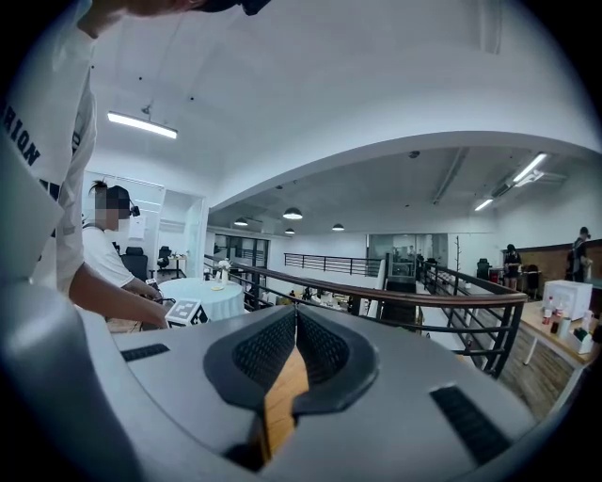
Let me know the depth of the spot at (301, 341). 0.09 metres.
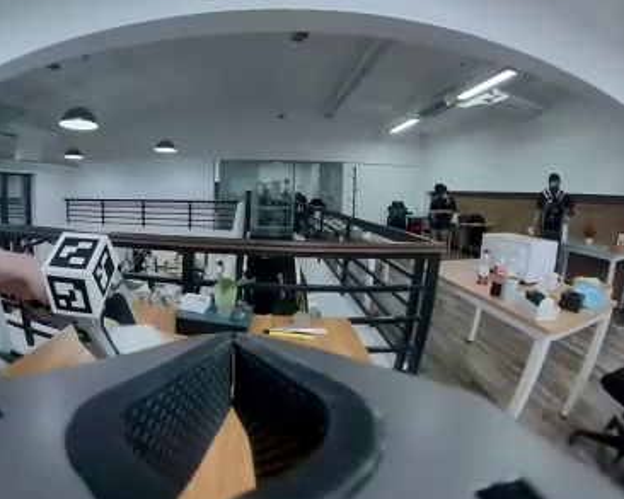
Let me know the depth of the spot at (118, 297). 0.33 metres.
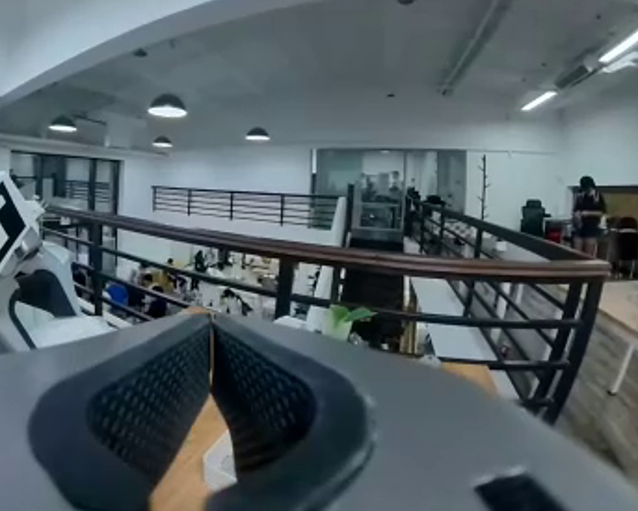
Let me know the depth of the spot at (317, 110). 4.71 metres.
